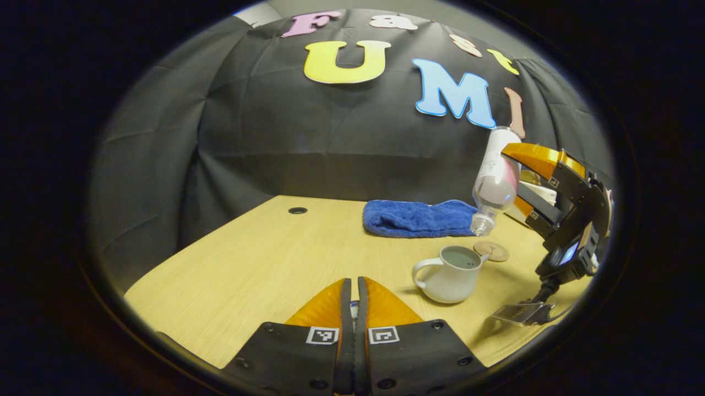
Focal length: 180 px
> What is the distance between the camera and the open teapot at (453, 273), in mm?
I'd say 176 millimeters.
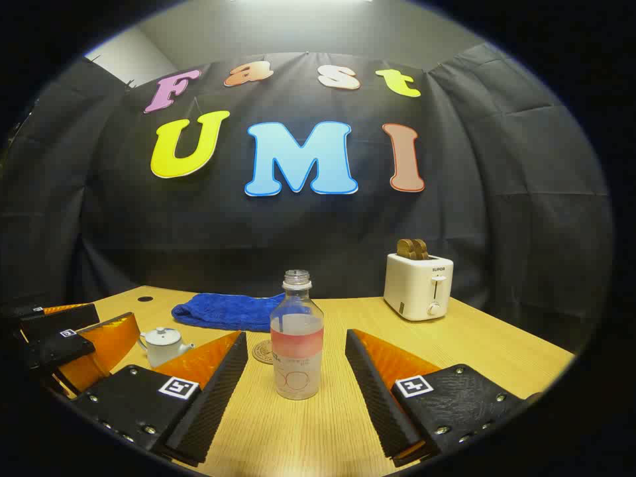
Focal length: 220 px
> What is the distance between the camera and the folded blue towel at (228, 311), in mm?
I'd say 438 millimeters.
